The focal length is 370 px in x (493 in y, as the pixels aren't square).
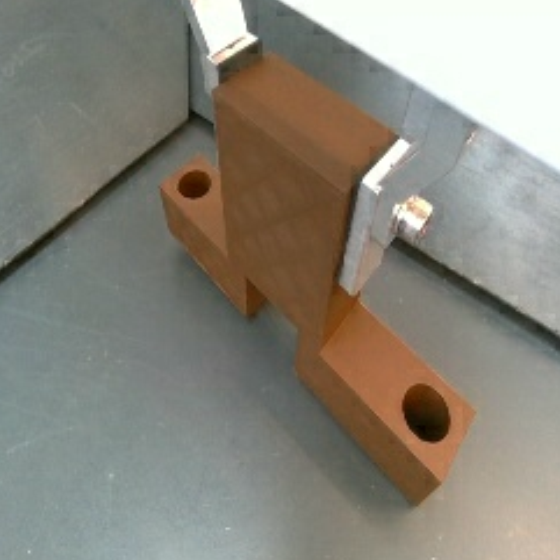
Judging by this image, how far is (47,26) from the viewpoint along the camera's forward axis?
23.7 cm

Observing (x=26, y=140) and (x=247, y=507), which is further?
(x=26, y=140)

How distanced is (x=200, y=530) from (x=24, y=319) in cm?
14.3

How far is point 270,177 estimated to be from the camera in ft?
0.455

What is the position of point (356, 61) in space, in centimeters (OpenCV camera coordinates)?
(5.1, -11.0, 24.3)

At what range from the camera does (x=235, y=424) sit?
0.180 metres

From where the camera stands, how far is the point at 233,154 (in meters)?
0.150

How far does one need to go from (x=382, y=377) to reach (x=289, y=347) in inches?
2.11

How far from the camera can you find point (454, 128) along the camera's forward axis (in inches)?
3.83

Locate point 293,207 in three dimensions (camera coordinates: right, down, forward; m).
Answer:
(0.005, -0.020, 0.137)

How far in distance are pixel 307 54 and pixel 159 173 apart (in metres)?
0.129

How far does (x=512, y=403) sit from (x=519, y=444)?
0.056 ft

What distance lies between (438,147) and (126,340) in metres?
0.173

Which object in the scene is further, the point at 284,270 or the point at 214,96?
the point at 284,270

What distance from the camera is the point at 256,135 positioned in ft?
0.437

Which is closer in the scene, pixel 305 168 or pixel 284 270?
pixel 305 168

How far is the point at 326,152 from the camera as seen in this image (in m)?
0.124

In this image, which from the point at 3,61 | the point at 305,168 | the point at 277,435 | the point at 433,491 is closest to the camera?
the point at 305,168

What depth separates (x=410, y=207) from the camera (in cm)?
11.6

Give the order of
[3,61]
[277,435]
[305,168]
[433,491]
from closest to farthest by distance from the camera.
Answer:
[305,168]
[433,491]
[277,435]
[3,61]

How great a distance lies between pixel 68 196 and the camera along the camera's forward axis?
245 millimetres

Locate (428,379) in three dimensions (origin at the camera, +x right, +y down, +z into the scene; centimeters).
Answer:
(6.9, 3.5, 17.1)

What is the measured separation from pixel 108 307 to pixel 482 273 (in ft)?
0.725
